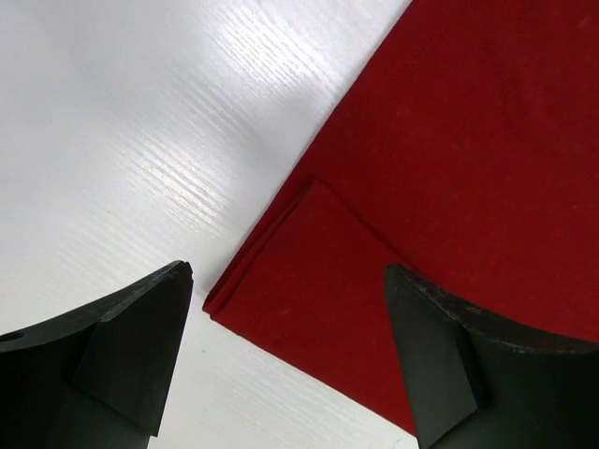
the surface at x=551, y=323 vs the surface at x=2, y=195 depth delta ... 3.9 cm
depth of the surface at x=563, y=170 ... 21.9 cm
measured distance the surface at x=433, y=158 to the surface at x=103, y=288 ... 22.0 cm
greater camera distance (the surface at x=103, y=288, the surface at x=538, y=42) ... the surface at x=103, y=288
measured depth of the surface at x=433, y=158 ... 21.5 cm
the surface at x=420, y=214 z-depth ... 22.5 cm
distance between the surface at x=420, y=214 and the surface at x=2, y=195 ... 24.9 cm
3D dist the surface at x=538, y=42 to the surface at x=551, y=323 ... 18.1 cm
